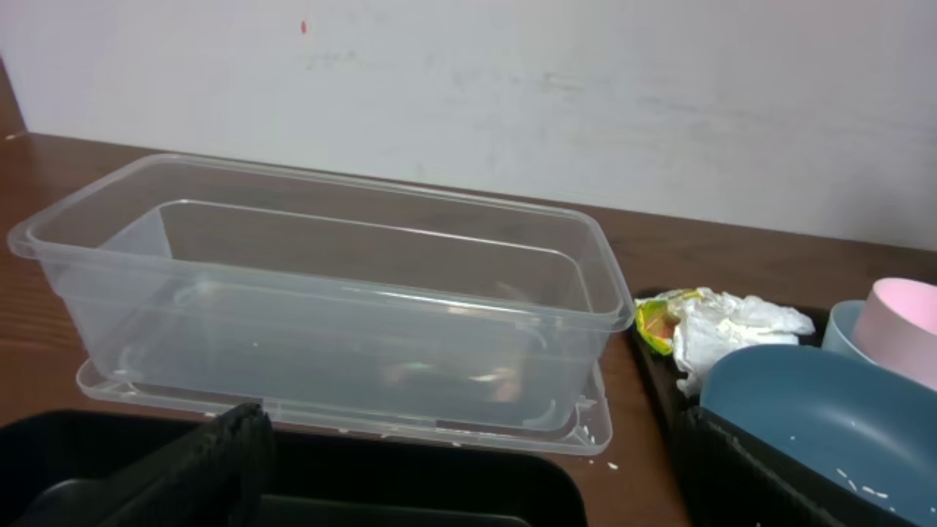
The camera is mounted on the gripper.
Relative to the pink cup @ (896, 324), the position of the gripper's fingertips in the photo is lower.
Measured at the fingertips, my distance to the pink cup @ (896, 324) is 0.359 meters.
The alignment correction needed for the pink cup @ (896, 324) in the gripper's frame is 0.284 meters to the right and 0.101 meters down.
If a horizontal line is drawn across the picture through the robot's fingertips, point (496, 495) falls below it.
